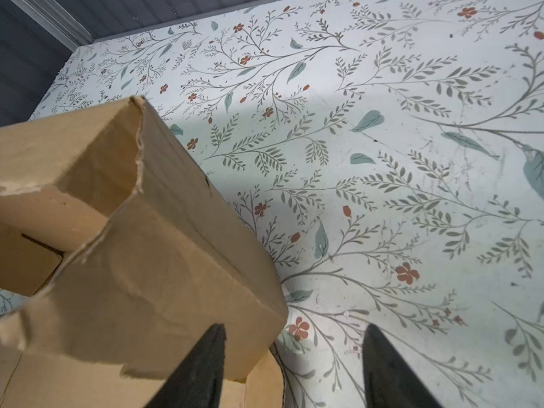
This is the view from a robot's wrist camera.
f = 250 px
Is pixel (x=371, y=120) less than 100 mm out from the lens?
no
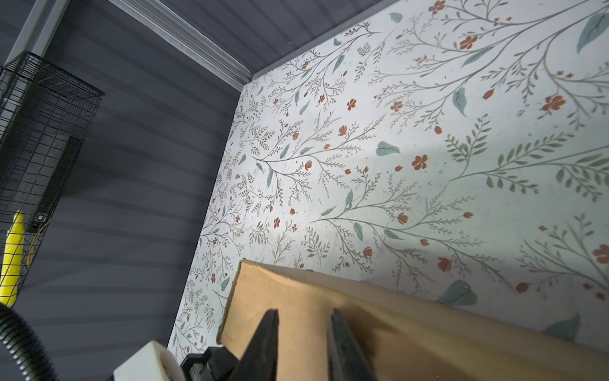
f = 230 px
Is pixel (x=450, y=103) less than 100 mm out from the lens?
no
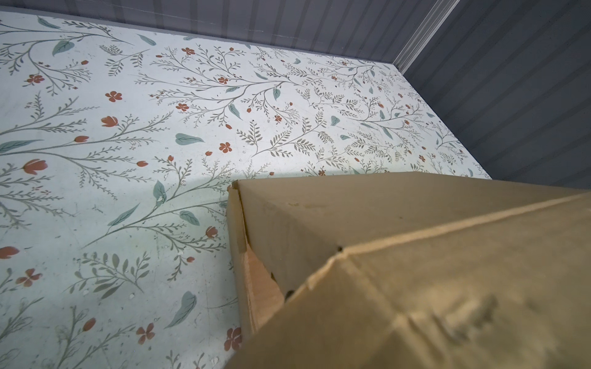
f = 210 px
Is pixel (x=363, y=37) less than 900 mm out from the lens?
yes
